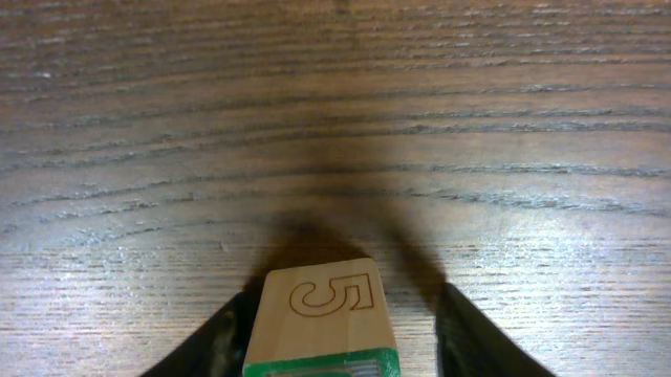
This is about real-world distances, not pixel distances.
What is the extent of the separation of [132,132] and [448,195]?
0.077m

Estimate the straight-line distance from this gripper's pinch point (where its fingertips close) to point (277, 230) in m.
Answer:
0.028

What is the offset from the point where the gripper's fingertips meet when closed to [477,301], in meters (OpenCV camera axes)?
(0.042, -0.001, 0.003)

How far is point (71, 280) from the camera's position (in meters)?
0.093

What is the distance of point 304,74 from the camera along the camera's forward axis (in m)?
0.074

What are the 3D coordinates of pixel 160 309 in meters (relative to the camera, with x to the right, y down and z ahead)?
(-0.050, 0.035, 0.097)

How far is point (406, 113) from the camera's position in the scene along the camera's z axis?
0.255 feet

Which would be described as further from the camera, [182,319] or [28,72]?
[182,319]

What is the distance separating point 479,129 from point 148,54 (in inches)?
2.98

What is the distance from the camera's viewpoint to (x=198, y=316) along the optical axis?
3.89 inches

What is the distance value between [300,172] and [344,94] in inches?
0.83

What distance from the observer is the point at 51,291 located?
0.310 feet

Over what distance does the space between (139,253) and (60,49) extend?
0.167 ft

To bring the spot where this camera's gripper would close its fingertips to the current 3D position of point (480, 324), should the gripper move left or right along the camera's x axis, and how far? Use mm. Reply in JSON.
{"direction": "right", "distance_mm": 33}

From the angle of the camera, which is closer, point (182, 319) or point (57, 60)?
point (57, 60)

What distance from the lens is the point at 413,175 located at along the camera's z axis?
83 millimetres

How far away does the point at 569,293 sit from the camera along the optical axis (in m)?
0.098

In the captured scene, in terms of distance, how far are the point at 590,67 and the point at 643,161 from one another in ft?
0.097

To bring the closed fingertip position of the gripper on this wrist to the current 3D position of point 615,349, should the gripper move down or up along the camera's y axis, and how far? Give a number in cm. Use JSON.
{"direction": "down", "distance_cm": 1.7}

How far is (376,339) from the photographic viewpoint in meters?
0.068

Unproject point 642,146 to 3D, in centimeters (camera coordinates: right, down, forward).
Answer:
(7.5, -1.0, 8.2)

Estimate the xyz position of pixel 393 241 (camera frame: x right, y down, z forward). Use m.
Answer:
(0.015, 0.014, 0.090)

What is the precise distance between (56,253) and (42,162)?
1.02 inches

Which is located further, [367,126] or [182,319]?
[182,319]

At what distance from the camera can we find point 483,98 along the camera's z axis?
3.03 inches
